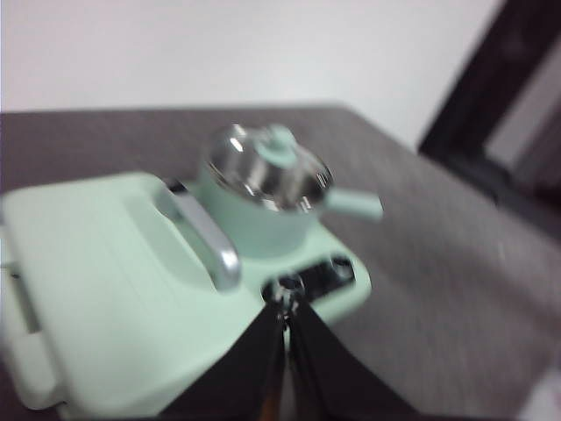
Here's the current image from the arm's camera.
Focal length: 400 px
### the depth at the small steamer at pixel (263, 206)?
About 405 mm from the camera.

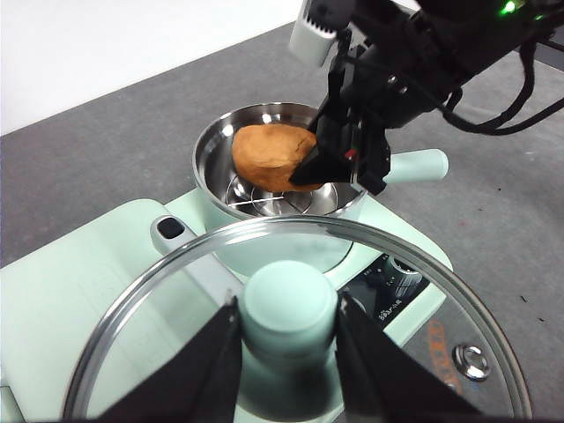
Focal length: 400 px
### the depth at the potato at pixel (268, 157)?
About 340 mm from the camera.

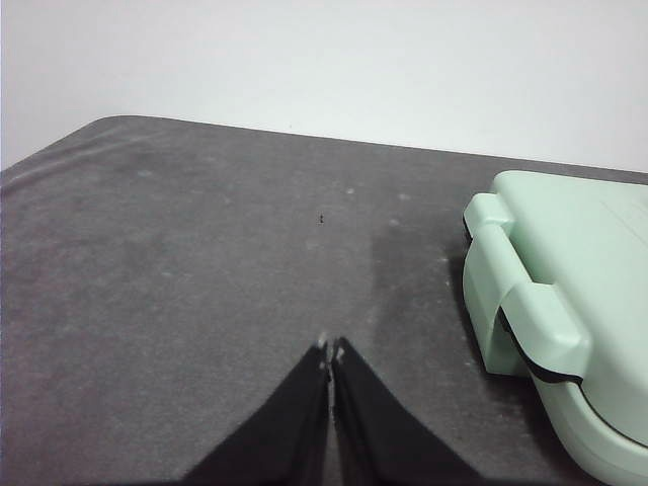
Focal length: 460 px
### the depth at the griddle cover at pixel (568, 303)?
About 239 mm from the camera.

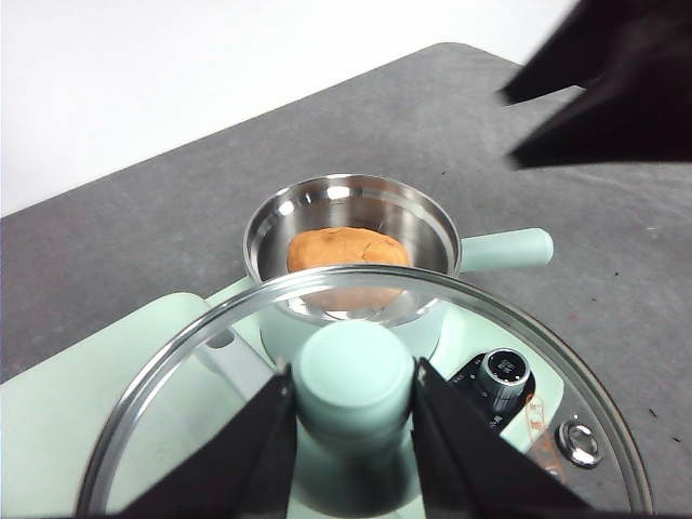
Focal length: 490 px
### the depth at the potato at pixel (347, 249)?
About 346 mm from the camera.

